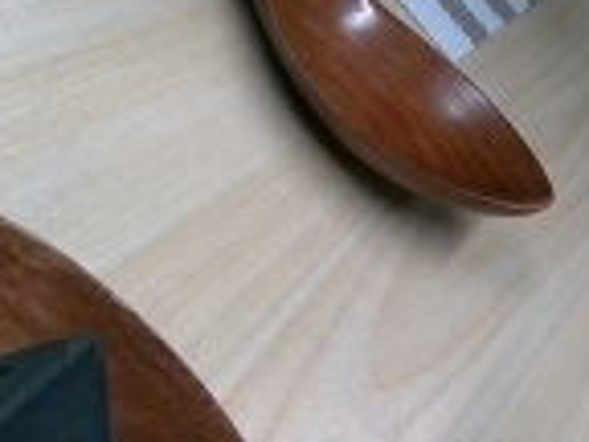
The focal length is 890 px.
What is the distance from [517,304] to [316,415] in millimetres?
60

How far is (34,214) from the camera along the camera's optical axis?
124mm

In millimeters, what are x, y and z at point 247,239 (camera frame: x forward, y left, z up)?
(142, 7, -3)

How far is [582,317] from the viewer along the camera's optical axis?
0.598ft

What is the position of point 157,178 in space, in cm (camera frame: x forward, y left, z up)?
(13.9, 1.9, 0.6)

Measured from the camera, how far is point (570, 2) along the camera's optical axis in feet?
0.902

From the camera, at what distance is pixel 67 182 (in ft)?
0.426

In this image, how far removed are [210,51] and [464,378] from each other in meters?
0.072

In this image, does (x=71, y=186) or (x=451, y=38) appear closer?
(x=71, y=186)

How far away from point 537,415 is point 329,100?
0.067 meters

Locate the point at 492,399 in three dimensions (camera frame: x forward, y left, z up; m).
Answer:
(0.152, -0.035, -0.031)

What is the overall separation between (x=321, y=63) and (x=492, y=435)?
7.2 centimetres

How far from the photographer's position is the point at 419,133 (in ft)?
0.536

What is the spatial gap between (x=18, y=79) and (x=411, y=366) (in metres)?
0.072

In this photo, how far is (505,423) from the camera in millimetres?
150

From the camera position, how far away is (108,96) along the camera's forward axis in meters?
0.143

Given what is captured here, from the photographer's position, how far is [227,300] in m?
0.133

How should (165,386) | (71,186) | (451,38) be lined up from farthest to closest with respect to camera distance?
(451,38)
(71,186)
(165,386)

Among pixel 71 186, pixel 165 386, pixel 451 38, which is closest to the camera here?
pixel 165 386

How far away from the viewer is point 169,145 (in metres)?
0.144

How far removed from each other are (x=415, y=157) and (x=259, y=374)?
52 mm

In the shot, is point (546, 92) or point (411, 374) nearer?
point (411, 374)
